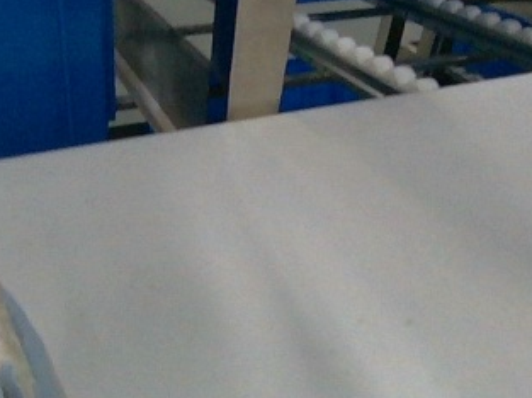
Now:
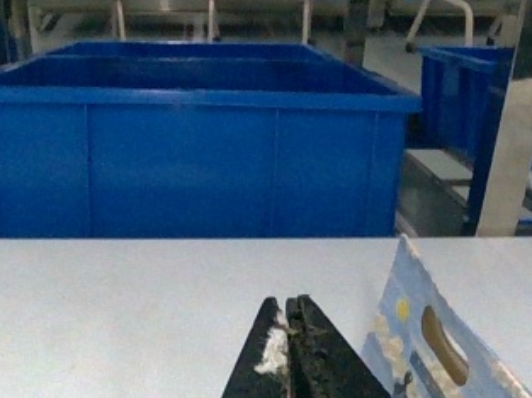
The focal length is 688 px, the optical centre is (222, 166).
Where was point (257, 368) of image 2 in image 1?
on the gripper
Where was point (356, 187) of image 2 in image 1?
[43, 64]
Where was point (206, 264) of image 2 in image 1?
out of view
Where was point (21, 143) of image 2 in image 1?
out of view
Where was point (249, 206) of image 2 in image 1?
out of view
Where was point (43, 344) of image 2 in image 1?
out of view
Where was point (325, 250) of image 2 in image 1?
out of view
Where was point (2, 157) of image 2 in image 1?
out of view
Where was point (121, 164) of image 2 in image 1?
out of view
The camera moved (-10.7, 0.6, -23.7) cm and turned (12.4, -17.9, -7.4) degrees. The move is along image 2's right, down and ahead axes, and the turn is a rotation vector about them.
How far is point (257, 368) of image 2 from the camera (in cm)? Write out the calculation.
In image 1: it moves with the camera, so can't triangulate
Estimated depth ≈ 8.2 cm
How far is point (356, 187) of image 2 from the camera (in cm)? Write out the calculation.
In image 1: (43, 64)
Lens distortion: small
Without the rotation = (43, 64) rotated by (-12.4, 17.9, 7.4) degrees = (267, 208)
Parallax in x = 267 − 356 = -89 px
Pixels from centre = 267 − 222 = 45 px
Depth = (focal length × move right − pixels from centre × move ahead) ÷ parallax = (688 × (-10.7) − 45 × (-23.7)) ÷ (-89) = (-7361.6 − (-1066.5)) ÷ (-89) = -6295.1 ÷ (-89) = 70.7 cm
